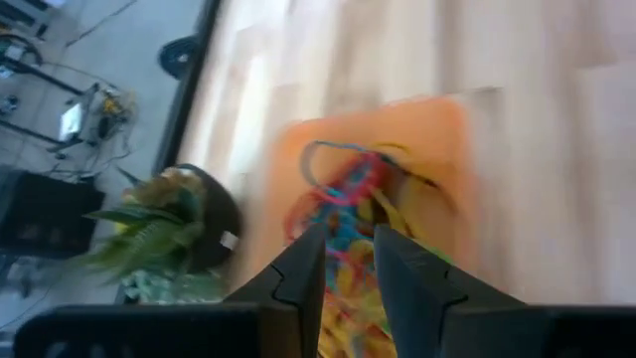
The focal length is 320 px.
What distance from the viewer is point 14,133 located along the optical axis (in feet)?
9.580

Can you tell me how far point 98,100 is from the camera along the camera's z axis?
268.6cm

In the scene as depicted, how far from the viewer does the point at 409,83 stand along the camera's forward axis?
26.1cm

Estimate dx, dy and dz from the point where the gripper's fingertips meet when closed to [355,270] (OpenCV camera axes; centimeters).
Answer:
(1.0, 3.3, 7.8)

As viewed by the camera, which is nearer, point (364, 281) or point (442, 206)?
point (364, 281)

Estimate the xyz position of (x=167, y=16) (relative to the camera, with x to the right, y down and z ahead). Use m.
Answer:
(-1.263, -1.362, 2.625)

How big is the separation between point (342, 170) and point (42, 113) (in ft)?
13.269

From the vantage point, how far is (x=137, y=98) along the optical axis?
2447 millimetres

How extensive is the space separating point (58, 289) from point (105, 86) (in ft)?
5.569

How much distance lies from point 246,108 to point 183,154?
0.110m

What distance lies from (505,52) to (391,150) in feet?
0.363

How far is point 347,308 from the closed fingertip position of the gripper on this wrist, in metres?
0.091

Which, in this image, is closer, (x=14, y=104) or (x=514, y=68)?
(x=514, y=68)

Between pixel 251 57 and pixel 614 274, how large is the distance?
1.264 feet

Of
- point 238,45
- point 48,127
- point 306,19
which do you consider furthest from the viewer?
point 48,127

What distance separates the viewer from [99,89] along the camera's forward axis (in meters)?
2.748

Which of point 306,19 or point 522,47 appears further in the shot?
point 306,19

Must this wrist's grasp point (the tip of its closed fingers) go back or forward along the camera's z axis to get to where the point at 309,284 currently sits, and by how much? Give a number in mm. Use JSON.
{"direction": "back", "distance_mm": 43}

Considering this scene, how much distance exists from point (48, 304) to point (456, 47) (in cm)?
293.4

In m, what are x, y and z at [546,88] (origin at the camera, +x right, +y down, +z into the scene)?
(0.145, -0.061, 0.206)

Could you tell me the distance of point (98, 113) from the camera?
2633 mm

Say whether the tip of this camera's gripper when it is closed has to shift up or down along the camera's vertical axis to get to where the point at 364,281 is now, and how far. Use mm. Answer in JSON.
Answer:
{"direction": "down", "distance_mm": 38}

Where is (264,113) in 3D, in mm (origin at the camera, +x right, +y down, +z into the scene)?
(-60, -73, 347)

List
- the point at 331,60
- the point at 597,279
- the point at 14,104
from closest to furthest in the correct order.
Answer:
the point at 597,279
the point at 331,60
the point at 14,104

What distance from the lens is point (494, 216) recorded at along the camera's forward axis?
19.8 centimetres

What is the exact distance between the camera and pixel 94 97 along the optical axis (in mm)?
2725

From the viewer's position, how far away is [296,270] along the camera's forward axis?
0.072 meters
